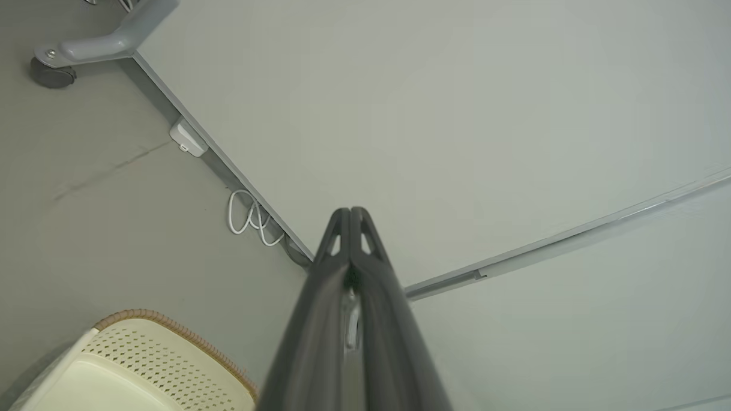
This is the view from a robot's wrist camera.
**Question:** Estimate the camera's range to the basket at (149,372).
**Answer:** about 43.7 cm

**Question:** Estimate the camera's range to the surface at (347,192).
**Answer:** about 78.4 cm

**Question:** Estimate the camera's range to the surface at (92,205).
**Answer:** about 49.4 cm

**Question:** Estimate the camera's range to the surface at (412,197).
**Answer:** about 77.9 cm

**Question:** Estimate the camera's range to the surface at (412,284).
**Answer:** about 95.1 cm

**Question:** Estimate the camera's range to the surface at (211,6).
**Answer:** about 56.8 cm

